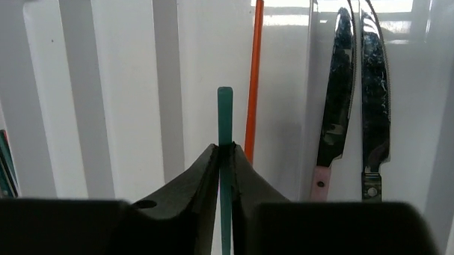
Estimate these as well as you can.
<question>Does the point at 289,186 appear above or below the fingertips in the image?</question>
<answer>below</answer>
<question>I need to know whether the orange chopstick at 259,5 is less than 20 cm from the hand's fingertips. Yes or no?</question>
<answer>yes</answer>
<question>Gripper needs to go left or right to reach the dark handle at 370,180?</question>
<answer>right</answer>
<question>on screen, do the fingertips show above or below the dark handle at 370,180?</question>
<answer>above</answer>
